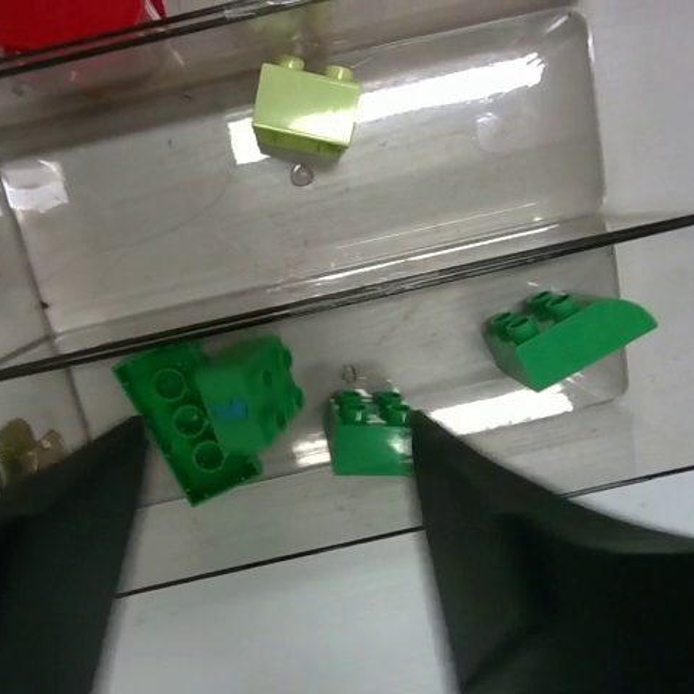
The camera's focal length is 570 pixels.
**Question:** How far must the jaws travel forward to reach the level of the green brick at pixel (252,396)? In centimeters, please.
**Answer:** 3.2

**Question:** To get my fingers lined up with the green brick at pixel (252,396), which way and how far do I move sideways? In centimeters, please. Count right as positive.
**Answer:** -1.0

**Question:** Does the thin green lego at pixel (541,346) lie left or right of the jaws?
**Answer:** right

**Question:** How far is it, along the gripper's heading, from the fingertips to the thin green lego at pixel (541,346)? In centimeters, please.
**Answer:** 4.5

